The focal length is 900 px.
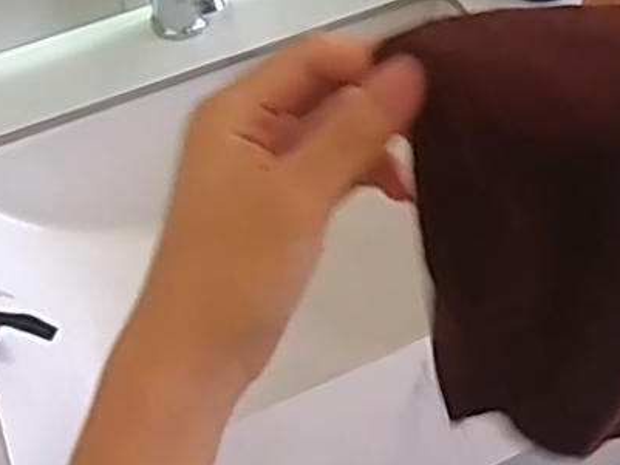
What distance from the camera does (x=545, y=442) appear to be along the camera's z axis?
40.5 centimetres

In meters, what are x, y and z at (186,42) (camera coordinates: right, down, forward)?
(-0.104, -0.161, 0.760)

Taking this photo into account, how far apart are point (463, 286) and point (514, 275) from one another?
2.2 cm

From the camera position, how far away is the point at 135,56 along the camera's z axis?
0.74 meters

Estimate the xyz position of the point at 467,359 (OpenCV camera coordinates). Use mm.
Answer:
(69, 56, 393)

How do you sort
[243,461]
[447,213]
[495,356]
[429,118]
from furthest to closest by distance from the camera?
[243,461], [495,356], [447,213], [429,118]

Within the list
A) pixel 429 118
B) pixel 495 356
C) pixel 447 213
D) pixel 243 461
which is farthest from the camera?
pixel 243 461

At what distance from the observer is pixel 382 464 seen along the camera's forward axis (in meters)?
0.52

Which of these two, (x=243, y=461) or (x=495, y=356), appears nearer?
(x=495, y=356)

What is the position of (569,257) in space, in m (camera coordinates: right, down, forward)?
(0.097, 0.009, 0.330)

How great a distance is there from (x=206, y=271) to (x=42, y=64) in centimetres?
48.9

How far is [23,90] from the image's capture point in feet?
2.31

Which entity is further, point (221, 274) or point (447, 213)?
point (447, 213)

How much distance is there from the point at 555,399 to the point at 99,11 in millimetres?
553

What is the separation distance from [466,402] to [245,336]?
0.17 m

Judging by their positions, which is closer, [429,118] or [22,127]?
[429,118]

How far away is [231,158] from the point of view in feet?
0.95

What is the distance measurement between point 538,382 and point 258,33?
1.563 ft

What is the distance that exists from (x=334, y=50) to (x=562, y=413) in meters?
0.20

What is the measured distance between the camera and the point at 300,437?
0.53m

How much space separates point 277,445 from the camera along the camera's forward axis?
52.8 centimetres

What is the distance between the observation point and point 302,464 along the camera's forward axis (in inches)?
20.68

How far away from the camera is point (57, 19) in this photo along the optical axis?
0.77 metres
